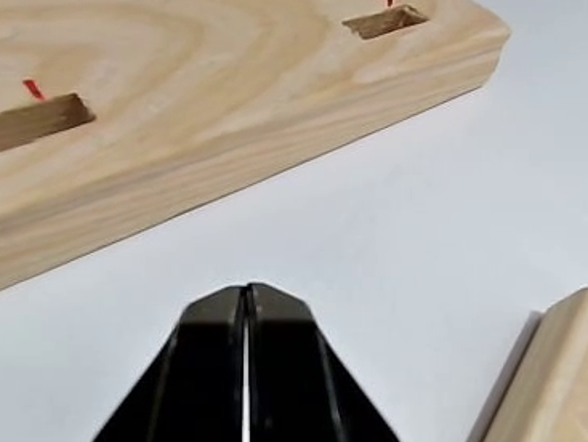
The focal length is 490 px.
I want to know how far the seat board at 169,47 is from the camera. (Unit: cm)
About 15.3 cm.
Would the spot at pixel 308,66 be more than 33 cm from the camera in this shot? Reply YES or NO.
NO
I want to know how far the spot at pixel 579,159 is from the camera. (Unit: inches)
It's 8.1 in away.
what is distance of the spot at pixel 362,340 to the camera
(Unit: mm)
About 132 mm from the camera.
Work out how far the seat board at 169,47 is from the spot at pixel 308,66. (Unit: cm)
Somewhere around 4.4 cm.
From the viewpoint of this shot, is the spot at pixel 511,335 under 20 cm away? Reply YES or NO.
YES
